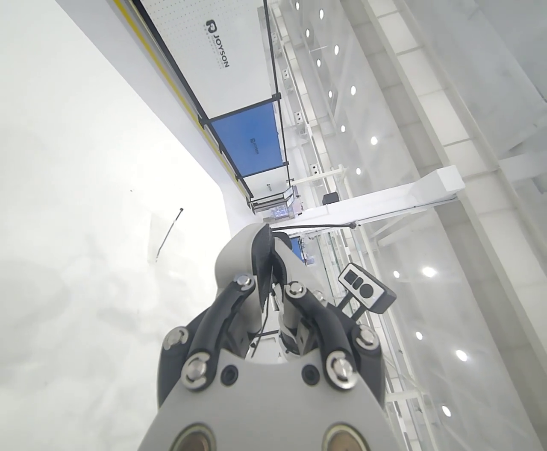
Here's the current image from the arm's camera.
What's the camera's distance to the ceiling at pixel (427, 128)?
Approximately 3.16 meters

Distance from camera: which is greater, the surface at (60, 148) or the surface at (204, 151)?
The surface at (204, 151)

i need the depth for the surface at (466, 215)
Approximately 3.10 meters

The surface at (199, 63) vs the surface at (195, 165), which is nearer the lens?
The surface at (195, 165)

